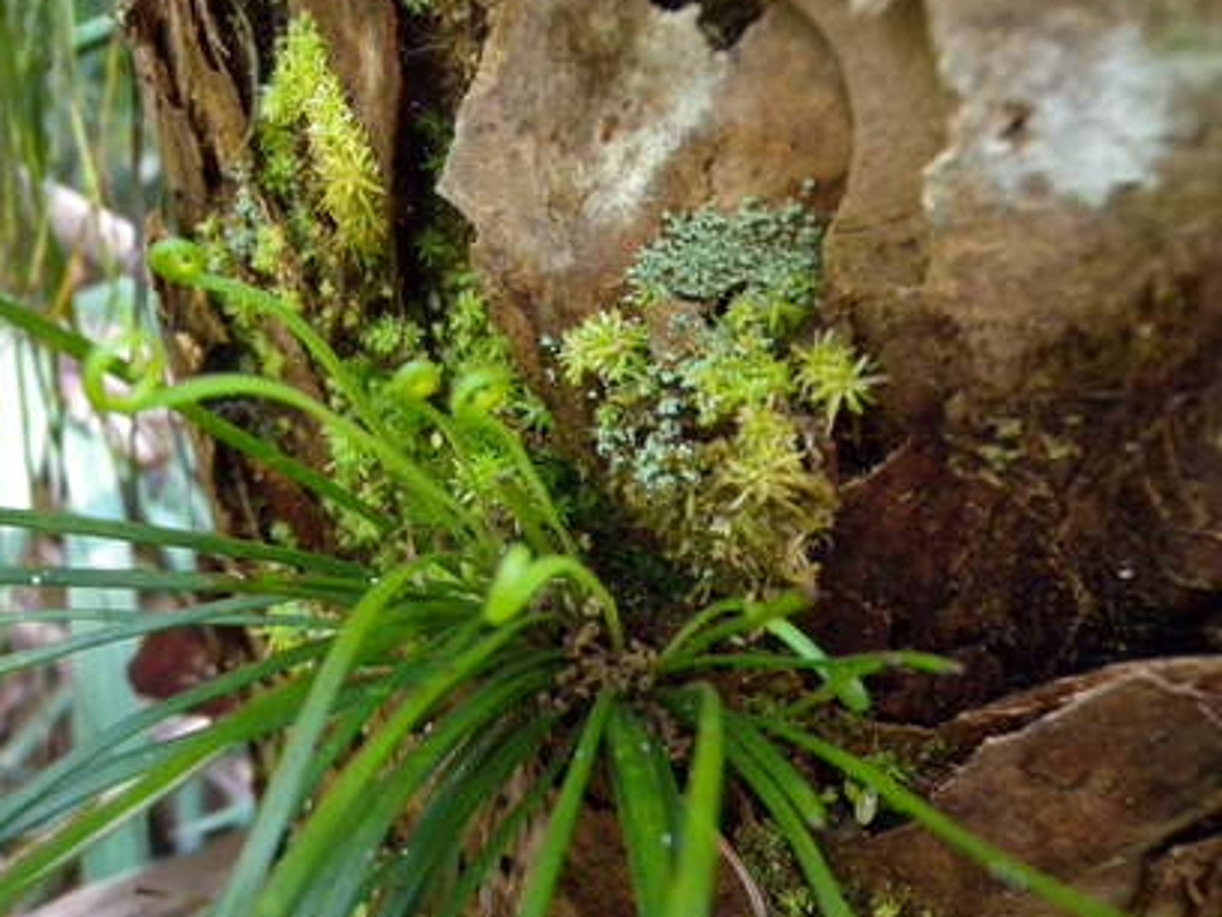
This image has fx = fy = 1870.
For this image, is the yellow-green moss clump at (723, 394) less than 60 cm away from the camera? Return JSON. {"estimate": true}
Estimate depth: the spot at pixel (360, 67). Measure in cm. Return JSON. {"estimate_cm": 27.2}
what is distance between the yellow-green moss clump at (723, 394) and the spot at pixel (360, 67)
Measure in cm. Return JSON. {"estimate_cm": 7.4}
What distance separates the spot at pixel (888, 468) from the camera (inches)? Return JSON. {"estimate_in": 9.5}
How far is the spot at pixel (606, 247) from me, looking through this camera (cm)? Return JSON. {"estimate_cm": 25.1}
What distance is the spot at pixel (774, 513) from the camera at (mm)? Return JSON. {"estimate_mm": 249}
